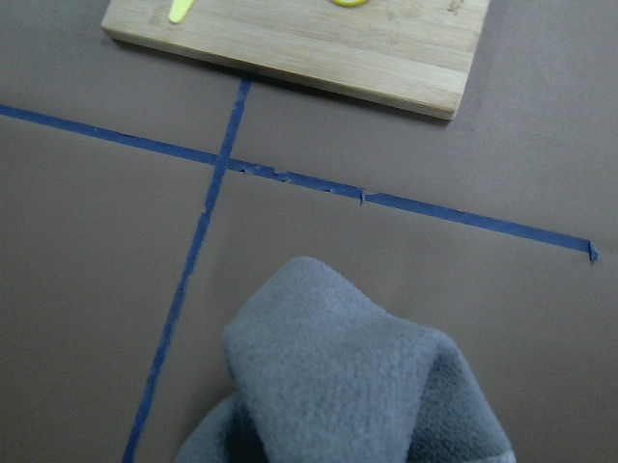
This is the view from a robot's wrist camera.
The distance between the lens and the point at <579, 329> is 0.337 metres.
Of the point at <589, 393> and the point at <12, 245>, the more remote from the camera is the point at <12, 245>.
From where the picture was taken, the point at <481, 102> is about 0.374 metres away.
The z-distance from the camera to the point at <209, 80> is 0.406 metres.
